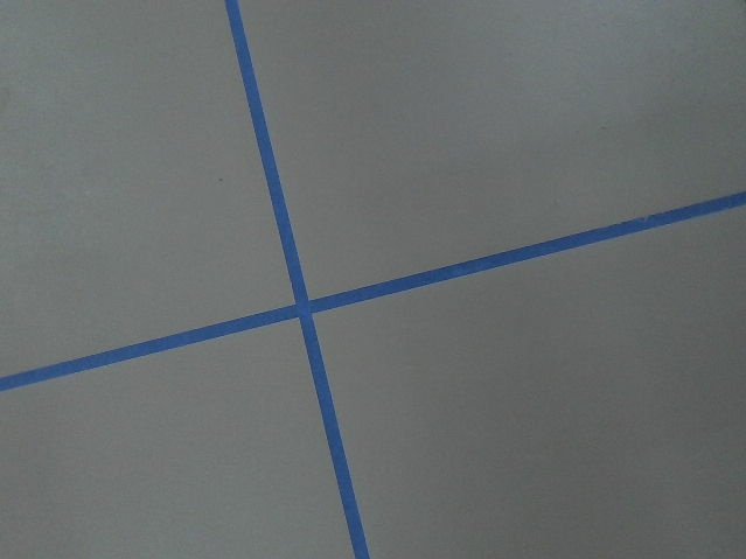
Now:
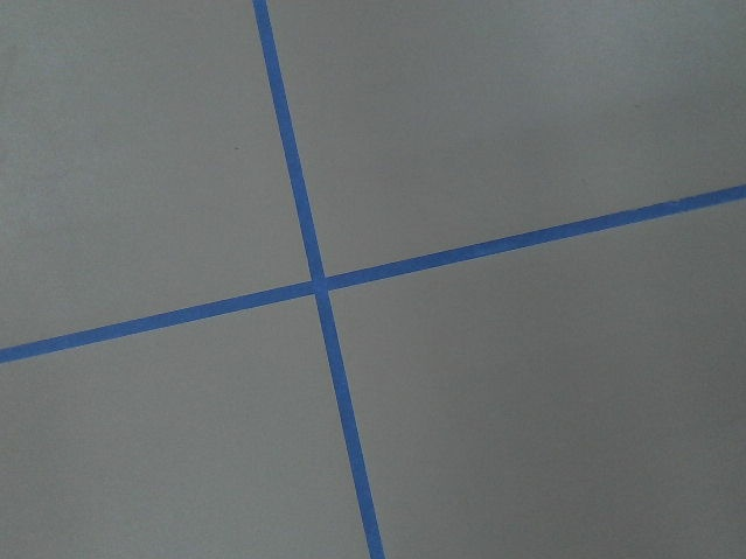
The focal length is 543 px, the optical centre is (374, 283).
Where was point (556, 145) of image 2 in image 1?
[527, 167]
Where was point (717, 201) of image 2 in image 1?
[684, 216]
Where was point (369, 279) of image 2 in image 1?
[351, 301]
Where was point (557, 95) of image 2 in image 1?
[527, 119]
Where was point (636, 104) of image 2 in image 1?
[603, 126]
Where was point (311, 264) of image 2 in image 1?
[294, 288]
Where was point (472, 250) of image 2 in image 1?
[449, 270]
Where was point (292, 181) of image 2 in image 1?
[275, 209]
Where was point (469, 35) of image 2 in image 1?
[441, 65]
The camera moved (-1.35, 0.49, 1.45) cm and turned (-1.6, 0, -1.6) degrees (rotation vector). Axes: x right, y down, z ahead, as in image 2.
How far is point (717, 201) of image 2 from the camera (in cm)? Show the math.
In image 1: (684, 216)
Lens distortion: small
Corrected for the turn = (684, 216) rotated by (1.6, 0, 1.6) degrees = (687, 209)
Shift in x = 687 - 717 = -30 px
Pixels from centre = 687 - 374 = 313 px
Depth = (focal length * move right - pixels from centre * move ahead) / shift = (543 * (-1.35) - 313 * 1.45) / (-30) = (-733.05 - 453.85) / (-30) = -1186.9 / (-30) = 39.6 cm
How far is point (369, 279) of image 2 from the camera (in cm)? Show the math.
In image 1: (351, 301)
Lens distortion: small
Corrected for the turn = (351, 301) rotated by (1.6, 0, 1.6) degrees = (351, 285)
Shift in x = 351 - 369 = -18 px
Pixels from centre = 351 - 374 = -23 px
Depth = (focal length * move right - pixels from centre * move ahead) / shift = (543 * (-1.35) - (-23) * 1.45) / (-18) = (-733.05 - (-33.35)) / (-18) = -699.7 / (-18) = 38.9 cm
